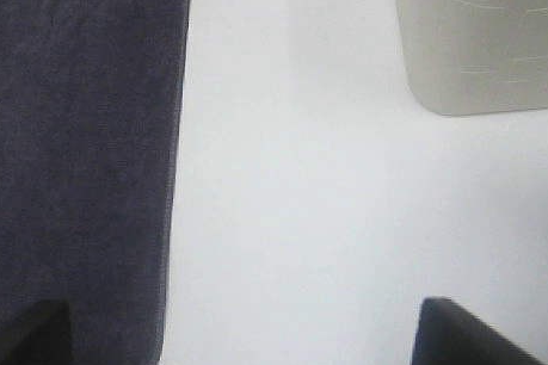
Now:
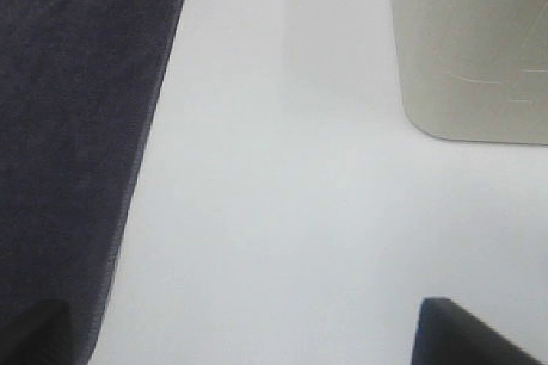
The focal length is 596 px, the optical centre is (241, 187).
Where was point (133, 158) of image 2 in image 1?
[167, 173]
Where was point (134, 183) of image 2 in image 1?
[172, 197]
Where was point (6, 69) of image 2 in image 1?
[42, 100]
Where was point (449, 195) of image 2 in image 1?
[457, 171]
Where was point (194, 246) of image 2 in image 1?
[231, 250]
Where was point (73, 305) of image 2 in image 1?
[138, 316]
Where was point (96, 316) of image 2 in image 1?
[158, 323]
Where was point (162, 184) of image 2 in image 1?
[197, 195]
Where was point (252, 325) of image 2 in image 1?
[290, 316]
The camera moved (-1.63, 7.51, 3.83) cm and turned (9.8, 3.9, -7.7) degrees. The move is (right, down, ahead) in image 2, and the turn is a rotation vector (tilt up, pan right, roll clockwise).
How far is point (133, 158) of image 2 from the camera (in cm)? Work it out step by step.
Same point in image 1: (167, 173)
Lens distortion: small
With the camera's turn undone = (167, 173) rotated by (-9.8, -3.9, 7.7) degrees = (120, 263)
Disparity in y = 263 - 158 = 105 px
Pixels from centre = 263 - 187 = 76 px
Depth = (focal length * move down - pixels from centre * move ahead) / disparity = (596 * 7.51 - 76 * 3.83) / 105 = (4475.96 - 291.08) / 105 = 4184.88 / 105 = 39.9 cm
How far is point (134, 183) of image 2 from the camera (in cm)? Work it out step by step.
Same point in image 1: (172, 197)
Lens distortion: small
With the camera's turn undone = (172, 197) rotated by (-9.8, -3.9, 7.7) degrees = (121, 288)
Disparity in y = 288 - 183 = 105 px
Pixels from centre = 288 - 187 = 101 px
Depth = (focal length * move down - pixels from centre * move ahead) / disparity = (596 * 7.51 - 101 * 3.83) / 105 = (4475.96 - 386.83) / 105 = 4089.13 / 105 = 38.9 cm
